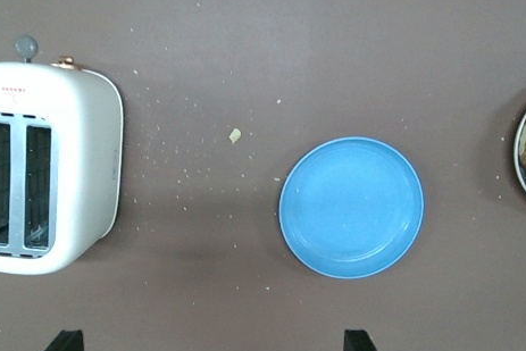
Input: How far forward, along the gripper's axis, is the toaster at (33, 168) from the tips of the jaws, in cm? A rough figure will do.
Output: 30cm.
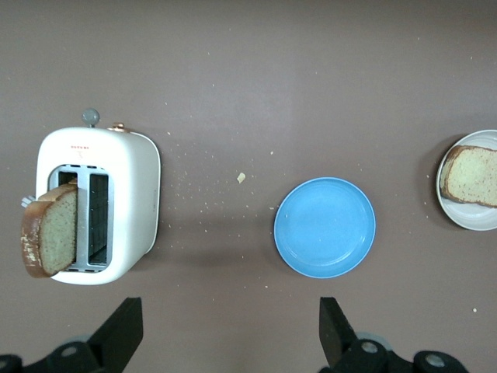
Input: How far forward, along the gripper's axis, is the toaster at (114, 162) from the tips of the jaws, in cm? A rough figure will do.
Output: 25cm.
